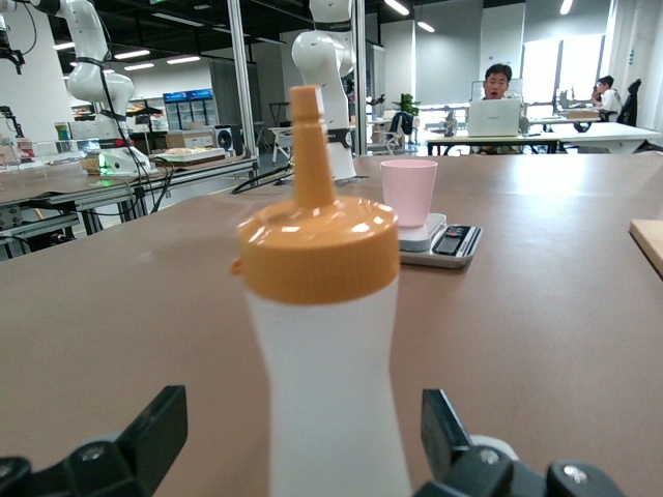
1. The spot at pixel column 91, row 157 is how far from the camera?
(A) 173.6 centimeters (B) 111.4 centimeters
A
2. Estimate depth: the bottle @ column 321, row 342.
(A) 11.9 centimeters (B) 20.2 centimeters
A
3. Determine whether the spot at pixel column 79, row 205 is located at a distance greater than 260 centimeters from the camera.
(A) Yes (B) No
B
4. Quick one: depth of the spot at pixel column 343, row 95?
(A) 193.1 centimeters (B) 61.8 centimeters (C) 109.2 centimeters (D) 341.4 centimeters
C
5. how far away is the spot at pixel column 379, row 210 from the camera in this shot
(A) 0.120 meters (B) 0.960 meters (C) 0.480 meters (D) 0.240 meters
A
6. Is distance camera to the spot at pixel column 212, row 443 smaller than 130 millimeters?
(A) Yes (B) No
B
